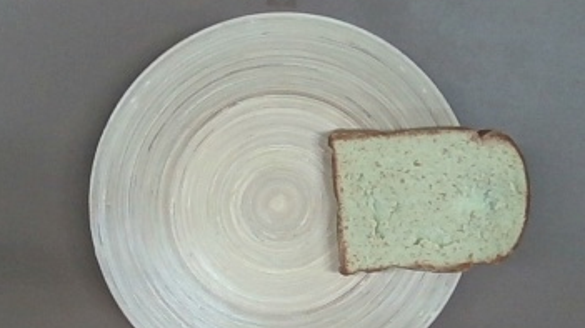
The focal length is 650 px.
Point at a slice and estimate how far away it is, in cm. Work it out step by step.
Location: (429, 202)
Edges: (337, 203), (527, 196)
Apparent span = √((527 - 337)² + (203 - 196)²) = 190 px
Real span ≈ 13.6 cm
Depth = focal length · real span / apparent span = 650 · 13.6 / 190 = 46.5 cm
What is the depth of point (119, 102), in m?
0.481
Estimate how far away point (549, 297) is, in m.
0.556
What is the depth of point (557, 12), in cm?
50.5
